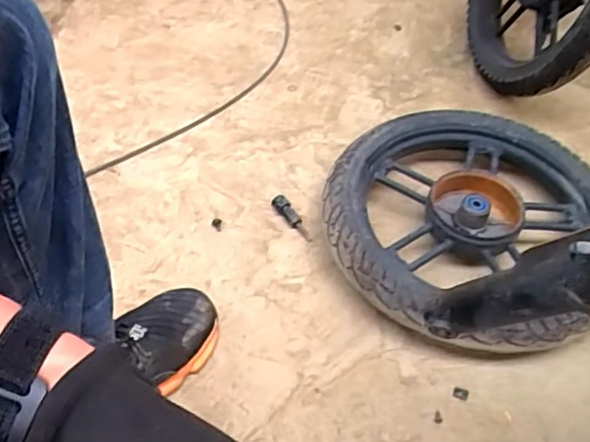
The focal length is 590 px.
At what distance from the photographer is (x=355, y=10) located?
1.21 metres

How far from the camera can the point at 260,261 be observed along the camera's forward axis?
2.566ft

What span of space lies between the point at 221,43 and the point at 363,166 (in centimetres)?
45.0

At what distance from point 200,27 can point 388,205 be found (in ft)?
1.83

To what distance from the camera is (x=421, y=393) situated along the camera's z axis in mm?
666

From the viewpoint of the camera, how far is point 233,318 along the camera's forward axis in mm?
727

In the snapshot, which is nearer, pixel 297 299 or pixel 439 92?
pixel 297 299

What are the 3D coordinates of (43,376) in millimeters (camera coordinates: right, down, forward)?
(-104, 64, 244)

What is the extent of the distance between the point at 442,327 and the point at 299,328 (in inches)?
12.84

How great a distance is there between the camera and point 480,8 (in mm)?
1095

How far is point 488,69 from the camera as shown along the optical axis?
101.7cm

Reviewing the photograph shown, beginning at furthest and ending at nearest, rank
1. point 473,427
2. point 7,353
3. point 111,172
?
1. point 111,172
2. point 473,427
3. point 7,353

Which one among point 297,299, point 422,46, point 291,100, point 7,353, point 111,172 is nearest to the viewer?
point 7,353

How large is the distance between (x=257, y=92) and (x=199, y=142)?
152mm

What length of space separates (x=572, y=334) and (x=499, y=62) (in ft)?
1.73

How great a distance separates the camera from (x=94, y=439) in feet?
0.76

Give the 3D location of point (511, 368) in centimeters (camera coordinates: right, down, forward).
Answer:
(24.9, 17.0, 68.6)

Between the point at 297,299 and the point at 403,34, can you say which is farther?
the point at 403,34

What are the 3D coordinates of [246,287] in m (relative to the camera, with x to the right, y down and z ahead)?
(-0.062, 0.084, 0.755)

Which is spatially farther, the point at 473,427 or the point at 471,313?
the point at 473,427

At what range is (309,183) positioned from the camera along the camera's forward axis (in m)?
0.87

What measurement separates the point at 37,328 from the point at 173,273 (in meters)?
0.52

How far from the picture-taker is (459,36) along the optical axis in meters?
1.13
